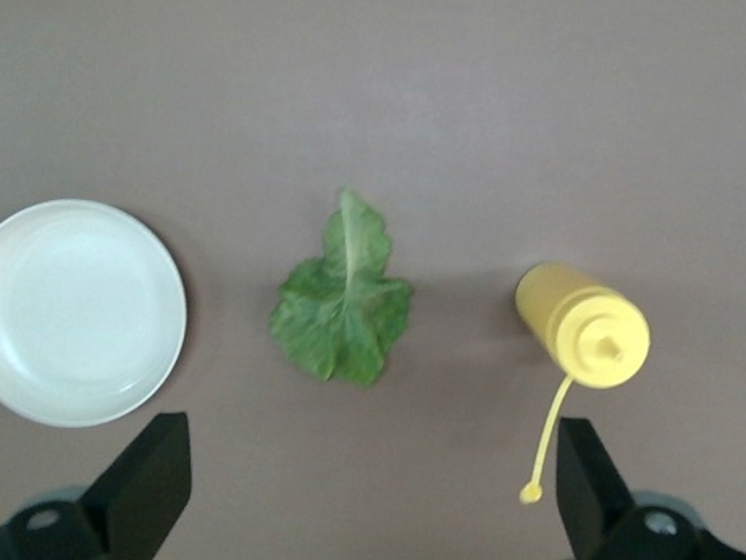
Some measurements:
**how much left or right till im lined up with the lettuce @ (339, 300)**
Left 0.057 m

**How much more must the gripper move forward for its fingers to be level with the mustard bottle @ (585, 326)?**
About 0.236 m

**Forward distance along the gripper's pointing direction, fingertips to the lettuce @ (339, 300)?**
About 0.383 m

